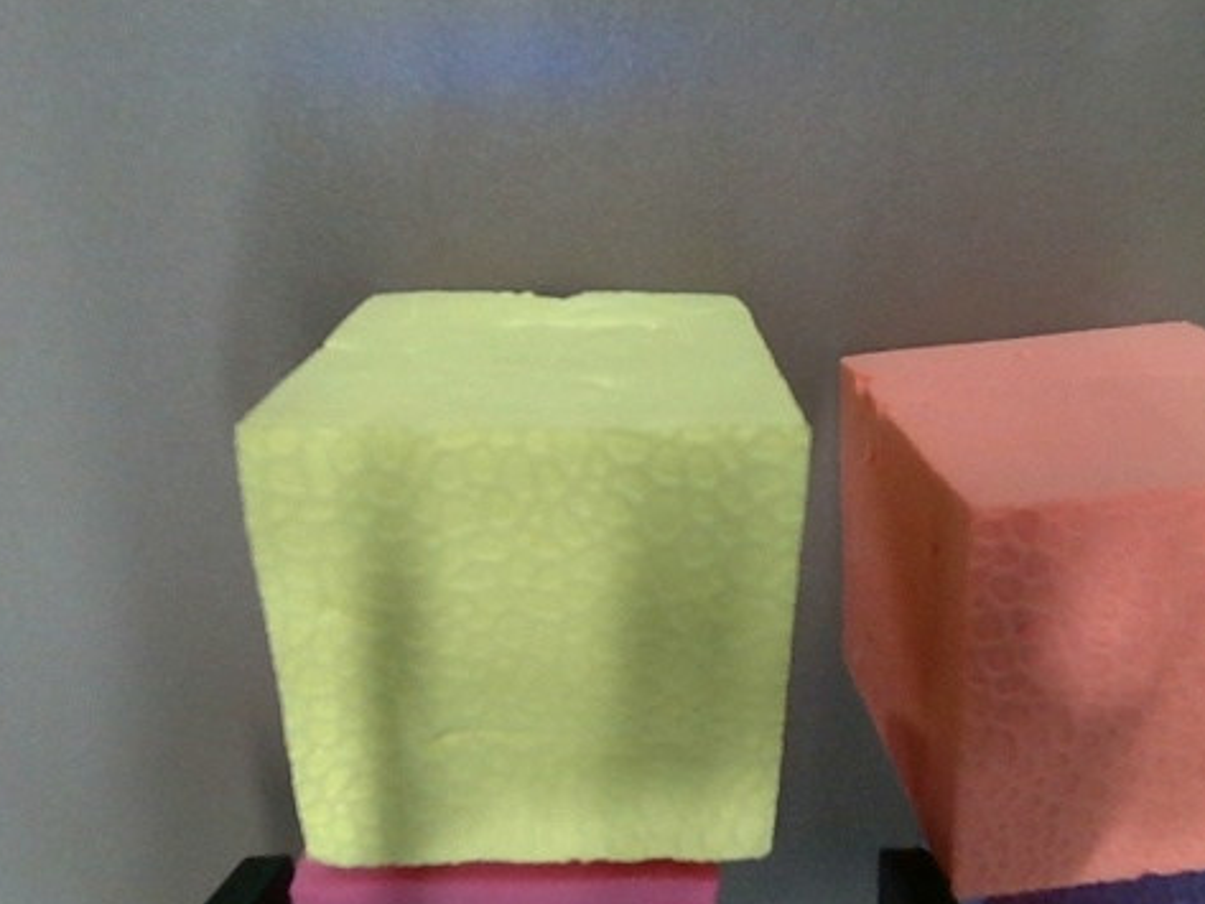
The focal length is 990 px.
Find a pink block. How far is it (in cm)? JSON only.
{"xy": [1152, 566], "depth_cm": 11.0}
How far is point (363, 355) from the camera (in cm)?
12.2
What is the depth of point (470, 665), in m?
0.110
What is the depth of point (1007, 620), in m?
0.112
